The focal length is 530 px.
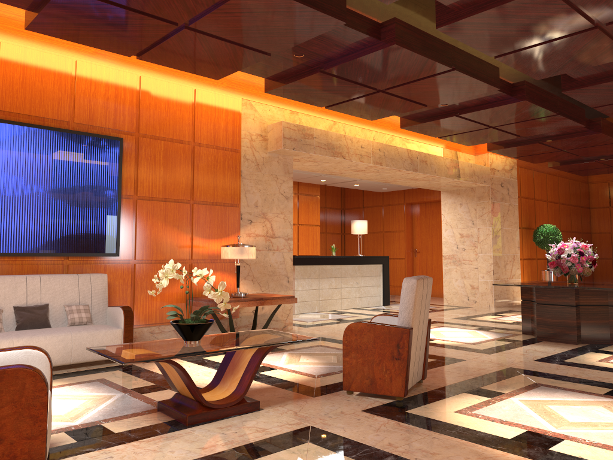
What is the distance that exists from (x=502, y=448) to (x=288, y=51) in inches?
172

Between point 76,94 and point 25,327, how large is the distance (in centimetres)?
269

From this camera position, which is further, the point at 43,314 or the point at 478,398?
the point at 43,314

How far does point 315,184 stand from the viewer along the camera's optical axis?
46.5ft

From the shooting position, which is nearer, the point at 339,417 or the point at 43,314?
the point at 339,417

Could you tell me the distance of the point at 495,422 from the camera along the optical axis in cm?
362

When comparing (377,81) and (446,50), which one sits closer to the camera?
(446,50)

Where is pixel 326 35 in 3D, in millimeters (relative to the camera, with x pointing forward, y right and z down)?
(5418, 205, -1768)

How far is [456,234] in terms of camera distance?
12.6 metres

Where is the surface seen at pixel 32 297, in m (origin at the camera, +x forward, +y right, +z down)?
(5.49, -2.84, 0.92)

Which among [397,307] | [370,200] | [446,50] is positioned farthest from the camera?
[370,200]

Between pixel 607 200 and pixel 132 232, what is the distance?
15.3 metres

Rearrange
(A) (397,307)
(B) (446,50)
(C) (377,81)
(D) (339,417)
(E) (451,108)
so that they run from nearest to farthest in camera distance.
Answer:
(D) (339,417), (B) (446,50), (C) (377,81), (E) (451,108), (A) (397,307)

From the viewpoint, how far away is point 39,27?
5.00m

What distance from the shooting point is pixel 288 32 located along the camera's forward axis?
512 cm

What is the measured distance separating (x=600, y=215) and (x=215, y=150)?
552 inches

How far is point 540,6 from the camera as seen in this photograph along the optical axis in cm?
458

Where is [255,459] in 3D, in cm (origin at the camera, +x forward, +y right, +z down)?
(297, -29, 140)

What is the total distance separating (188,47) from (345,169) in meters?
4.87

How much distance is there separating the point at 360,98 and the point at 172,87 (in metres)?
2.54

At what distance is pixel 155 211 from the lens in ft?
22.4

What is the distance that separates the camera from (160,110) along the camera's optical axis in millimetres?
6947

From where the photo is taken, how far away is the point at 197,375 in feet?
16.6
